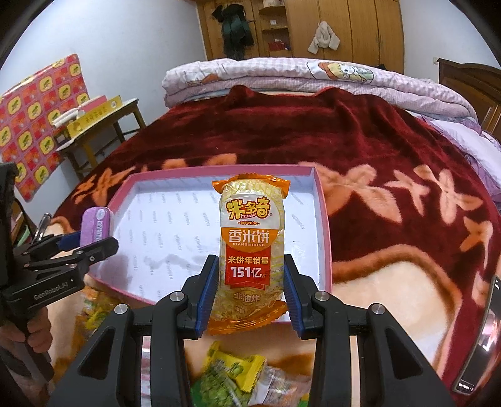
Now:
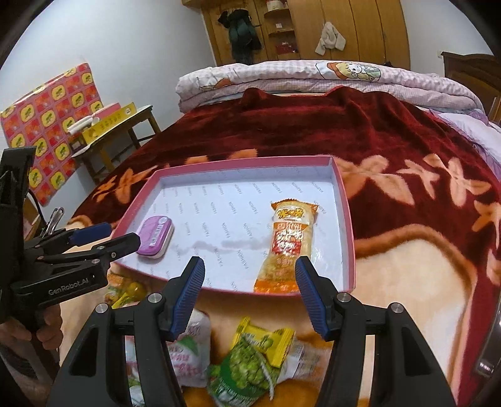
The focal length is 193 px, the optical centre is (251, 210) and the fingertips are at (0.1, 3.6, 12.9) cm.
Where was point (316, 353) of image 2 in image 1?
[286, 382]
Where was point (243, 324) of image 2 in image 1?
[214, 348]
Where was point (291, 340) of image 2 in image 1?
[262, 367]
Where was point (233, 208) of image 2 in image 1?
[207, 219]
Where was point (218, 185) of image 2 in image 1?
[193, 193]
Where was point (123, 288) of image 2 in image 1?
[98, 302]
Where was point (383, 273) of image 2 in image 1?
[362, 297]
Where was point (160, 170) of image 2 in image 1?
[135, 175]
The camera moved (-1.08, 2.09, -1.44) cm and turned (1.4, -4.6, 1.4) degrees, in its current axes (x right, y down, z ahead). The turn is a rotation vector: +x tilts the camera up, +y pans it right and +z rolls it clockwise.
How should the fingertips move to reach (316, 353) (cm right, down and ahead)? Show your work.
In image 1: (286, 382)
Lens distortion: too large to triangulate
Estimated depth: about 10.5 cm
Right of the camera: about 4.7 cm
Down from the camera: about 10.3 cm
From the fingertips = (right, down, depth) - fingertips = (4.7, 10.3, 10.5) - (0.1, 3.6, 12.9) = (4.6, 6.7, -2.4) cm
Between the fingers? no
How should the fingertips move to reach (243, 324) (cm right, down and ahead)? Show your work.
In image 1: (214, 348)
Lens distortion: too large to triangulate
Estimated depth: about 13.9 cm
Right of the camera: about -0.6 cm
Down from the camera: about 9.4 cm
From the fingertips = (right, down, depth) - fingertips = (-0.6, 9.4, 13.9) - (0.1, 3.6, 12.9) = (-0.7, 5.8, 1.0) cm
Between the fingers? no
